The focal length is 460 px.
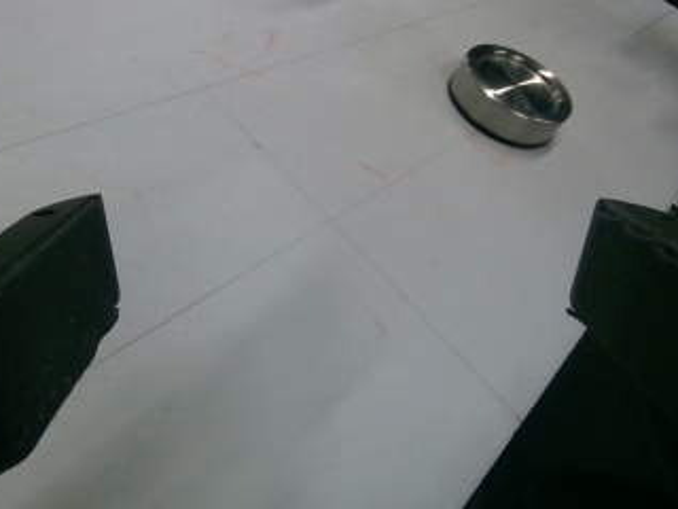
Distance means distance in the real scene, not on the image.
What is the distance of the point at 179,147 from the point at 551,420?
18.3cm

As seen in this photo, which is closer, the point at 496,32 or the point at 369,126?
the point at 369,126

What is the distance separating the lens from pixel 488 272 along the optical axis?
0.21 metres

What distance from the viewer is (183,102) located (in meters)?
0.20

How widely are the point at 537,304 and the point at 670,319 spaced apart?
0.14m

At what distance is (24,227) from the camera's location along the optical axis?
70 mm

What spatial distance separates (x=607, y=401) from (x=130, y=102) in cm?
23.5

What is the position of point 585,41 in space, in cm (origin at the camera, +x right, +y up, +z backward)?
(20.8, 18.0, -39.7)

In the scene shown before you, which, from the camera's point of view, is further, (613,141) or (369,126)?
(613,141)

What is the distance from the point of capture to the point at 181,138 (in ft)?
0.63

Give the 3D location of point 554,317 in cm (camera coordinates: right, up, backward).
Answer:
(9.3, -2.7, -20.5)

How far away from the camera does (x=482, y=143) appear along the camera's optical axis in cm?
26.2

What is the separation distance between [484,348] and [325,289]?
0.219ft

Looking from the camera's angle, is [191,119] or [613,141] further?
[613,141]

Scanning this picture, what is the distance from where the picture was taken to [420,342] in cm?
17.5

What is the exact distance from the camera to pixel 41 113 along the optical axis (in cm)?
17.7

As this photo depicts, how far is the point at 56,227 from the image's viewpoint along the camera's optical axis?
0.07m

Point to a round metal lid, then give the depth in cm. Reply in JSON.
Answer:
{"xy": [511, 94], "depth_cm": 27.0}
